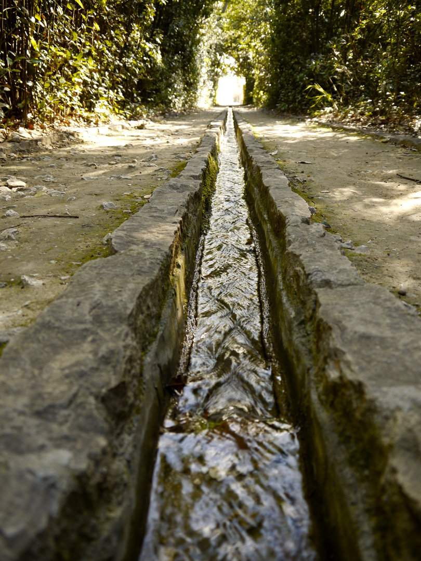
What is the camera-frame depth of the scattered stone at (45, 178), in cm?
359.0
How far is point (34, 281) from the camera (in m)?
1.771
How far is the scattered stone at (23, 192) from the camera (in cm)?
318.6
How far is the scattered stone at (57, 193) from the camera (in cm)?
318.6
